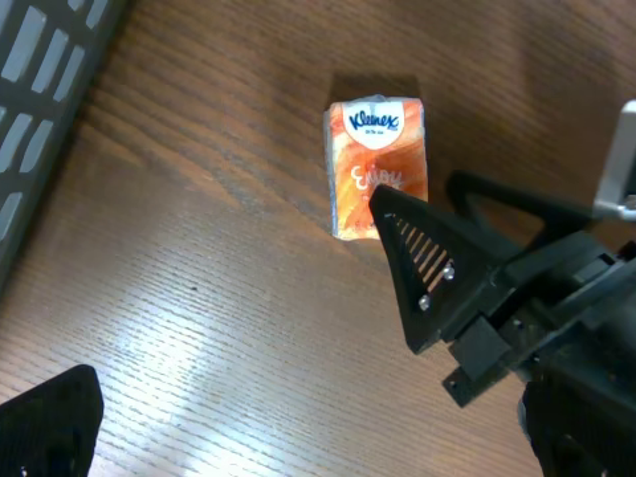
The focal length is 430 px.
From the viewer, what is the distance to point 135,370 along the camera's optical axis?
0.259 meters

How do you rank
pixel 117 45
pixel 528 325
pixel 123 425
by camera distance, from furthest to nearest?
pixel 123 425
pixel 117 45
pixel 528 325

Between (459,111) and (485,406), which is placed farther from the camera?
(485,406)

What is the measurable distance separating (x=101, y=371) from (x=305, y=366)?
124mm

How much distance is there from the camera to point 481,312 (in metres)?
0.162

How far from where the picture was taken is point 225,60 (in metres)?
0.247

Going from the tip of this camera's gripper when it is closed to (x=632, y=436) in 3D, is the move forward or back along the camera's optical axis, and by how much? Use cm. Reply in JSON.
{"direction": "back", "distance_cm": 3.1}

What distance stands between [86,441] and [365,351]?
20.1 centimetres

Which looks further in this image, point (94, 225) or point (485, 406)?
point (485, 406)

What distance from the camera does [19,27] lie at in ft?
0.456

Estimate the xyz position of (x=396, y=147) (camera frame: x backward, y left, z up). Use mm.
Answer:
(-235, -43, 49)

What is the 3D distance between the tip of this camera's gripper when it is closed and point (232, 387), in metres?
0.188

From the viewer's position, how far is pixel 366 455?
10.98 inches

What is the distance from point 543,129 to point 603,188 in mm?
134

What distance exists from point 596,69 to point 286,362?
0.874ft

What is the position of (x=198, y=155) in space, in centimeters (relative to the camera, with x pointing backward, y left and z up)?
(-25.1, 7.0, 4.8)

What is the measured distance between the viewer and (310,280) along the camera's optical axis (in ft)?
0.867

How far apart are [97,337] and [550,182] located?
29.6 centimetres

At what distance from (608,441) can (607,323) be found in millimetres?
110

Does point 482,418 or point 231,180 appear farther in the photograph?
point 482,418

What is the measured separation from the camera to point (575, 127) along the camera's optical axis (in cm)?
27.2

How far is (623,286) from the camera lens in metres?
0.162

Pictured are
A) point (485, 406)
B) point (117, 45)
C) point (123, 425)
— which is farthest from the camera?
point (485, 406)

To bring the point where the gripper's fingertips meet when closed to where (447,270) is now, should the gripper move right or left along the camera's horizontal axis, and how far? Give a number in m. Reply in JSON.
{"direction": "right", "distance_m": 0.056}

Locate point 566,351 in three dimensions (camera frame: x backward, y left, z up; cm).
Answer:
(-16.1, -9.2, -4.2)

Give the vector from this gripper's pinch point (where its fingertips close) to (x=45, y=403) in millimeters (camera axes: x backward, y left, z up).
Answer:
(19, 47, 4)

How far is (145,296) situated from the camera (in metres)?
0.255
